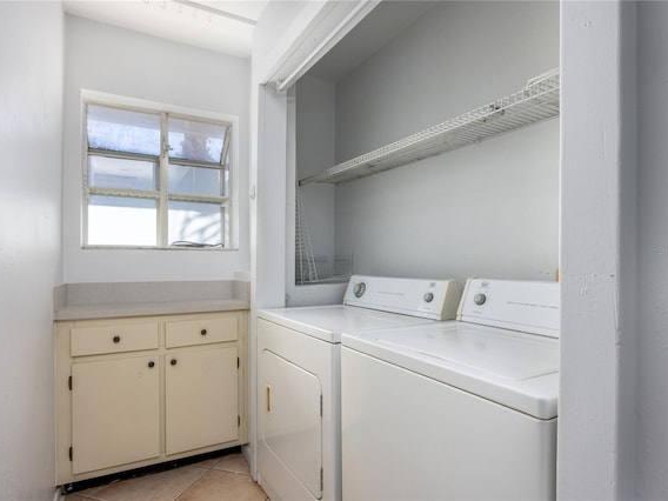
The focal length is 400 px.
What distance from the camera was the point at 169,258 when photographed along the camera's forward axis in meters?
2.68

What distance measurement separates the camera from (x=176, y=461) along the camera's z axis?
7.60ft

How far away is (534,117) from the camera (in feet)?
5.28

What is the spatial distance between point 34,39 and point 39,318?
1.12 metres

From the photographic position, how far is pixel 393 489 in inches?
44.5

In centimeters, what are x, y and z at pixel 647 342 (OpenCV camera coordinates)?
(43, 13, 56)

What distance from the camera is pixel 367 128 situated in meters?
2.79

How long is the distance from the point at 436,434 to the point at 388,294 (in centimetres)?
109

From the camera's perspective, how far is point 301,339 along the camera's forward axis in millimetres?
1656

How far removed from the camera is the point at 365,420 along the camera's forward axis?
1259 mm

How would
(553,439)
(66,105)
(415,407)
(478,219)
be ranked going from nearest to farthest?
1. (553,439)
2. (415,407)
3. (478,219)
4. (66,105)

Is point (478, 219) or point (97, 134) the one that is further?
point (97, 134)

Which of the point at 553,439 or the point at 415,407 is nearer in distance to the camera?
the point at 553,439

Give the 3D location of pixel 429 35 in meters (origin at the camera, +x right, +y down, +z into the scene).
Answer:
(0.54, -1.21, 2.25)

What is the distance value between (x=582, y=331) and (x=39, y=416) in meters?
1.94

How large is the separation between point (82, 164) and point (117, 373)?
1.33 meters

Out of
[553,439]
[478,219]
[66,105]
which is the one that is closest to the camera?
[553,439]

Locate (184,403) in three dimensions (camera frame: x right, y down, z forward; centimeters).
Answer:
(-87, 89, 228)

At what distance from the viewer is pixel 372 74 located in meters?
2.76

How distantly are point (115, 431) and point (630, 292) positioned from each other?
2.40m

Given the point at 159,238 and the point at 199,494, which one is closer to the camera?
the point at 199,494

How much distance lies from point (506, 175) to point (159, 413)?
2204mm

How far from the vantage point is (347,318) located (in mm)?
1803
